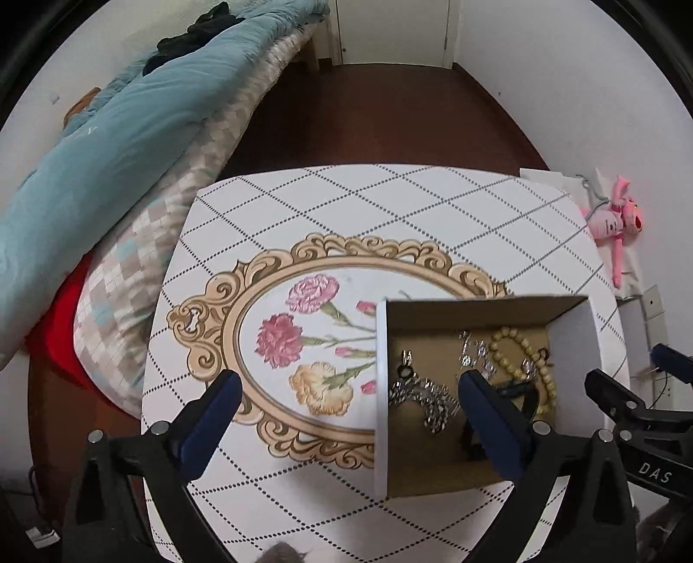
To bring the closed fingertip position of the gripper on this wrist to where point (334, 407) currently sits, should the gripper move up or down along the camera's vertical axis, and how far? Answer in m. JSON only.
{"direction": "down", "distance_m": 0.057}

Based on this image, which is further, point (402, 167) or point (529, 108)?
point (529, 108)

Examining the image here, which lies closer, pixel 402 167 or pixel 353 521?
pixel 353 521

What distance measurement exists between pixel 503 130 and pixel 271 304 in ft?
4.978

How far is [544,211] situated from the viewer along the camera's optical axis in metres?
0.271

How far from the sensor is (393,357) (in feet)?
0.702

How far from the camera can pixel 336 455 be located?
7.34 inches

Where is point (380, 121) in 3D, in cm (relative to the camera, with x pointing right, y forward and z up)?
(15.1, 107.4, 82.4)

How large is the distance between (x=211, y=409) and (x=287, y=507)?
0.539ft

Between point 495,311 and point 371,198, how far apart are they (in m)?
0.184

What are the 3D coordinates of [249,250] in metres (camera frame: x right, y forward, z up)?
(-0.107, 0.268, 0.046)

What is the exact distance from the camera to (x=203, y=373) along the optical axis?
0.218 meters

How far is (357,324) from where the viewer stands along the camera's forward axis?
0.230 meters

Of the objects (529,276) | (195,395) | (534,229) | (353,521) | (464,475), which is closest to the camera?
(464,475)

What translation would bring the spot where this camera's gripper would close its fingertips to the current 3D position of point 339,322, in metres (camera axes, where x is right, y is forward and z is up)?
(-0.008, 0.101, 0.010)

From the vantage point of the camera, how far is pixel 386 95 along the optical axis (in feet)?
3.948

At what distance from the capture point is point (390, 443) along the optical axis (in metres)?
0.186

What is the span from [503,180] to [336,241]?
0.807 feet

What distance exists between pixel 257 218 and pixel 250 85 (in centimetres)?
52.2

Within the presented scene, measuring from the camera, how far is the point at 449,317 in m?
0.186

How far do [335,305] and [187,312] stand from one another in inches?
6.23

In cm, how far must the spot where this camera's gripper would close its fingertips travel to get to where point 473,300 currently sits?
9.1

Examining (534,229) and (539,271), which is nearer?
(539,271)

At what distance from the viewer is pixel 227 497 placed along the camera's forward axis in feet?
0.554

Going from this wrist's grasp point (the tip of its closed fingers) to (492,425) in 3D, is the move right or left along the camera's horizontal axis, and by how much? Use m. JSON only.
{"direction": "right", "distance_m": 0.052}

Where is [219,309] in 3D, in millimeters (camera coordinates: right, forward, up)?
(-129, 243, -16)

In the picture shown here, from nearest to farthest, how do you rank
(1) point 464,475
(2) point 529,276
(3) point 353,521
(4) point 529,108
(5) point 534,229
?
(1) point 464,475, (3) point 353,521, (2) point 529,276, (5) point 534,229, (4) point 529,108
